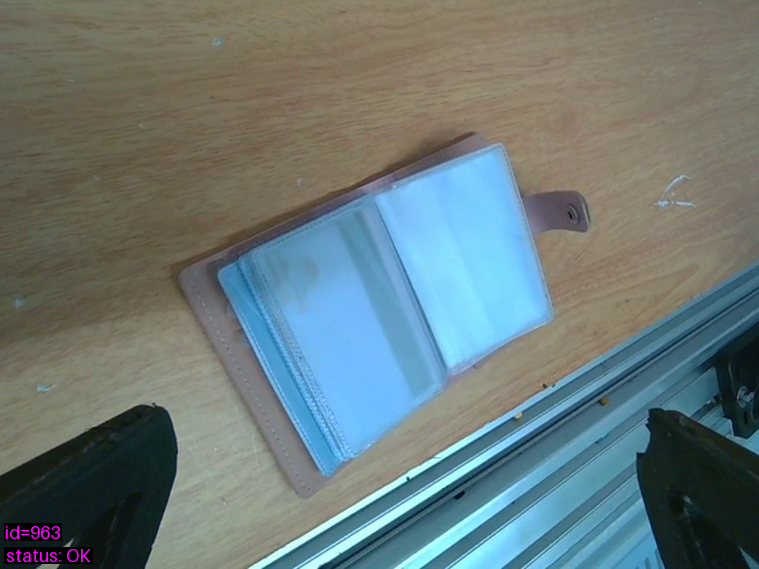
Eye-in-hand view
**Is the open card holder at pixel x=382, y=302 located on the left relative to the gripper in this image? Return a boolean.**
true

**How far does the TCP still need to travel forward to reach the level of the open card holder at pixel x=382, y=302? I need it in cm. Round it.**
11

